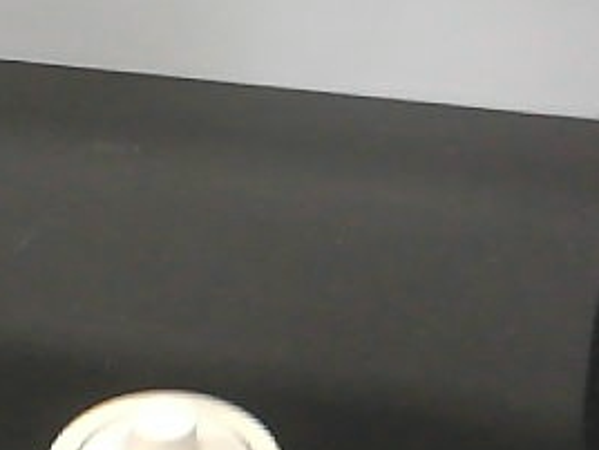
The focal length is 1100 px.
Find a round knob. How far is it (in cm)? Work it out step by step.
Position in the image: (164, 444)
Opposite edges: (128, 441), (197, 441)
Apparent size = 197 - 128 = 69 px
Real size ≈ 2.3 cm
Distance = focal length × real size / apparent size = 1100 × 2.3 / 69 = 36.7 cm
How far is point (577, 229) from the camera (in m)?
0.720
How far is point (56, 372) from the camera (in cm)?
54.8
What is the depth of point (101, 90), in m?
0.914
